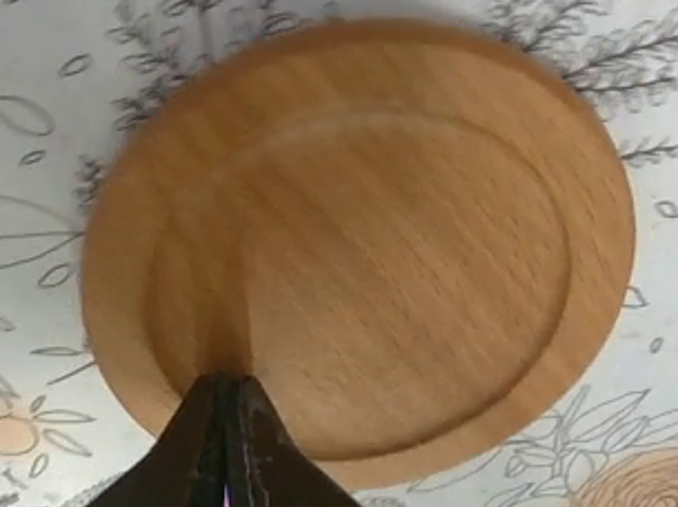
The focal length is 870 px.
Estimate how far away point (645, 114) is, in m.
0.134
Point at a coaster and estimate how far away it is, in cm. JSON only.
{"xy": [374, 214], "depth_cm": 13.3}
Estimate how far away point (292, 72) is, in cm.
12.0
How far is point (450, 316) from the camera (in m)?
0.144
